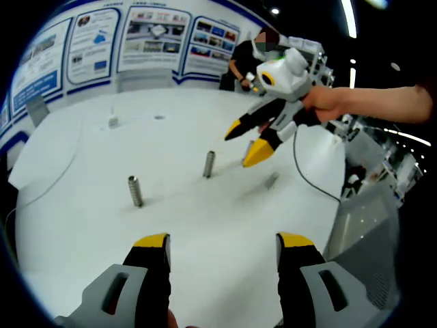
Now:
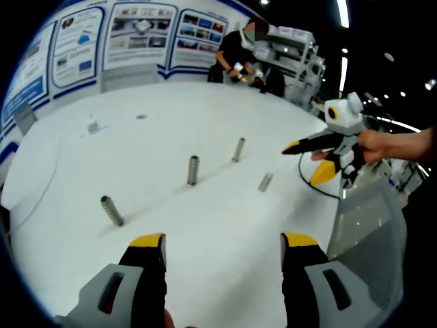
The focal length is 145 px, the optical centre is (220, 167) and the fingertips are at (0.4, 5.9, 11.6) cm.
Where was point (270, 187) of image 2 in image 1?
[275, 185]
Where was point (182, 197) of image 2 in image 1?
[197, 188]
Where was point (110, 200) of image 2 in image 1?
[137, 180]
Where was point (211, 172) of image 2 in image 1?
[224, 167]
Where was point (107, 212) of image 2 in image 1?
[131, 190]
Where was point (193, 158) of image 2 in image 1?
[210, 153]
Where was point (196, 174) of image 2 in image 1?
[212, 168]
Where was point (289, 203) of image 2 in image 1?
[292, 201]
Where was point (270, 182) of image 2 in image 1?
[276, 181]
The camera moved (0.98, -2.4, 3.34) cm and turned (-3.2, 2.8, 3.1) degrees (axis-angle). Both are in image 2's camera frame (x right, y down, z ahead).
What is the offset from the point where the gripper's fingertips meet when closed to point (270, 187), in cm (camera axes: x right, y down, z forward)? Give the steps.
Match in image 1: (275, 185)
Lens distortion: small
Without the rotation = (275, 185) rotated by (3.2, -2.8, -3.1) degrees = (267, 174)
Parallax in y = 174 - 187 = -13 px
Pixels from centre = 174 - 167 = 7 px
Depth = (focal length × move down - pixels from centre × move ahead) / parallax = (145 × (-2.4) - 7 × 3.34) / (-13) = (-348 - 23.38) / (-13) = -371.38 / (-13) = 28.6 cm
Right of the camera ≈ 10.1 cm
Down from the camera ≈ 4.1 cm
From the fingertips = (right, down, depth) - fingertips = (10.1, 4.1, 28.6) - (0.4, 5.9, 11.6) = (9.7, -1.8, 17.0) cm
Between the fingers? no
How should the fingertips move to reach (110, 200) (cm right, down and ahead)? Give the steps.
Match in image 1: (137, 180)
Lens distortion: too large to triangulate
Depth by eye ≈ 13.1 cm
Right of the camera ≈ -12.9 cm
Down from the camera ≈ 3.9 cm
From the fingertips = (right, down, depth) - fingertips = (-12.9, 3.9, 13.1) - (0.4, 5.9, 11.6) = (-13.3, -2.0, 1.5) cm
Between the fingers? no
